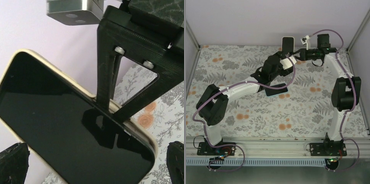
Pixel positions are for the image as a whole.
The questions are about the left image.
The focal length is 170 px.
| lateral correction for the phone at (57, 130) | left |
